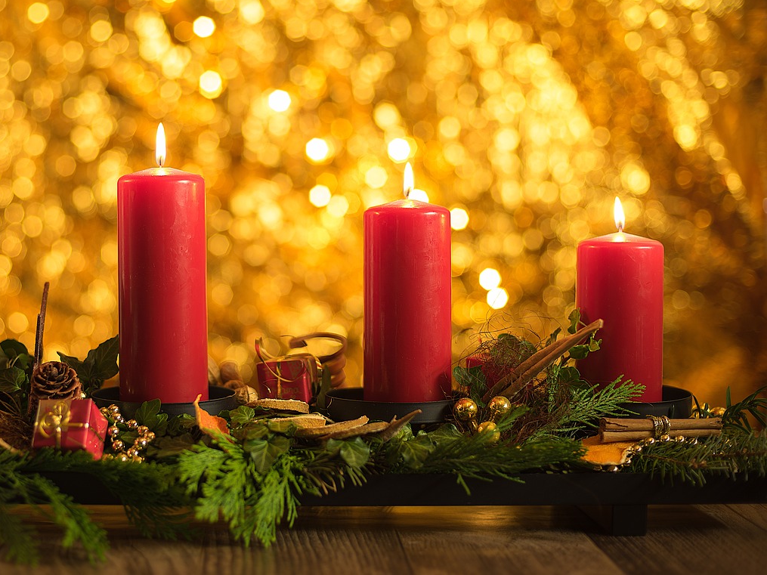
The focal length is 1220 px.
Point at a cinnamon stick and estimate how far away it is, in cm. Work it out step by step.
Pixel: (647, 428)
Edge pixels: (598, 430), (722, 425)
Apparent size = √((722 - 598)² + (430 - 425)²) = 124 px
Physical size ≈ 8.8 cm
Depth = focal length × physical size / apparent size = 1220 × 8.8 / 124 = 86.6 cm
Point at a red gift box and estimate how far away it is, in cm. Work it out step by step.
Pixel: (71, 426)
Edge pixels: (35, 420), (104, 432)
Apparent size = √((104 - 35)² + (432 - 420)²) = 70 px
Physical size ≈ 4.7 cm
Depth = focal length × physical size / apparent size = 1220 × 4.7 / 70 = 81.9 cm
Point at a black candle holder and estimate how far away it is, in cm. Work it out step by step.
Pixel: (171, 409)
Edge pixels: (92, 399), (235, 403)
Apparent size = √((235 - 92)² + (403 - 399)²) = 143 px
Physical size ≈ 10.3 cm
Depth = focal length × physical size / apparent size = 1220 × 10.3 / 143 = 87.9 cm
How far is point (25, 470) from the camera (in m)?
0.809
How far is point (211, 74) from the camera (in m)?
1.256
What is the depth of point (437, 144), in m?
1.265
